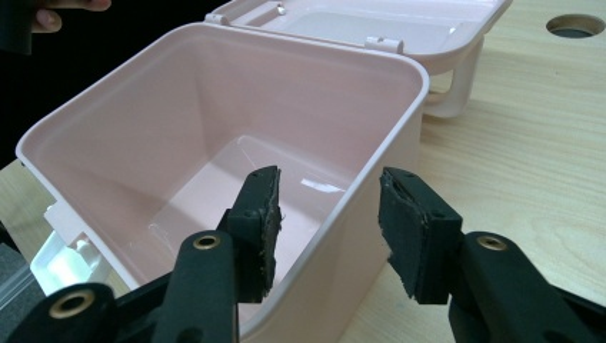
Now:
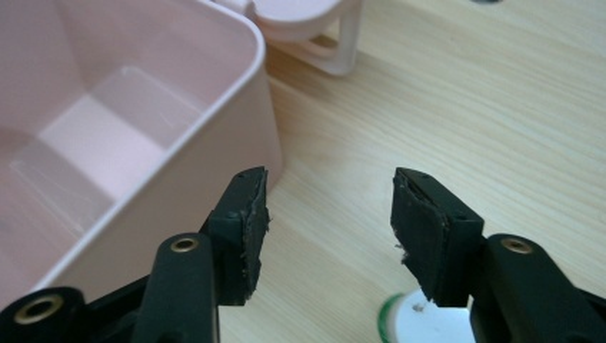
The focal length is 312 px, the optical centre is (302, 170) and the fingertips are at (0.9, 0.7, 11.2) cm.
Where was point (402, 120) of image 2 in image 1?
[528, 154]
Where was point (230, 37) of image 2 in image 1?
[380, 80]
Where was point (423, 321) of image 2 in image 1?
out of view
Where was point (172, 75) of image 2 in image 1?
[287, 136]
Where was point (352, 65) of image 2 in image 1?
[465, 106]
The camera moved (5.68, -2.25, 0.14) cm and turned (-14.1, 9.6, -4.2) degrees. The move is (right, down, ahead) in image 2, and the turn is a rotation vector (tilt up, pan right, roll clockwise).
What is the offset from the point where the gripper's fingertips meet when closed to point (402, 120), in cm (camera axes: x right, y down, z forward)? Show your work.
Same point in image 1: (528, 154)
Lens distortion: small
With the camera's turn undone = (528, 154) rotated by (14.1, -9.6, 4.2) degrees = (466, 94)
Disparity in x = 466 - 402 = 64 px
Pixels from centre = 466 - 302 = 164 px
Depth = (focal length · move right - pixels from centre · move ahead) / disparity = (312 · 5.68 - 164 · 0.14) / 64 = (1772.16 - 22.96) / 64 = 1749.2 / 64 = 27.3 cm
Right of the camera = (x - centre x) · depth / focal length = (402 - 302) · 27.3 / 312 = 8.8 cm
Down from the camera = (y - centre y) · depth / focal length = (120 - 170) · 27.3 / 312 = -4.4 cm
From the fingertips = (right, down, depth) - fingertips = (8.8, -4.4, 27.3) - (0.9, 0.7, 11.2) = (7.9, -5.1, 16.1) cm
Between the fingers? no
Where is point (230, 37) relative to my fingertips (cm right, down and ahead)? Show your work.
Same point in image 1: (380, 80)
Lens distortion: small
With the camera's turn undone = (380, 80) rotated by (14.1, -9.6, 4.2) degrees = (341, -2)
Disparity in x = 341 - 230 = 111 px
Pixels from centre = 341 - 302 = 39 px
Depth = (focal length · move right - pixels from centre · move ahead) / disparity = (312 · 5.68 - 39 · 0.14) / 111 = (1772.16 - 5.46) / 111 = 1766.7 / 111 = 15.9 cm
Right of the camera = (x - centre x) · depth / focal length = (230 - 302) · 15.9 / 312 = -3.7 cm
Down from the camera = (y - centre y) · depth / focal length = (37 - 170) · 15.9 / 312 = -6.8 cm
From the fingertips = (right, down, depth) - fingertips = (-3.7, -6.8, 15.9) - (0.9, 0.7, 11.2) = (-4.6, -7.5, 4.7) cm
Between the fingers? no
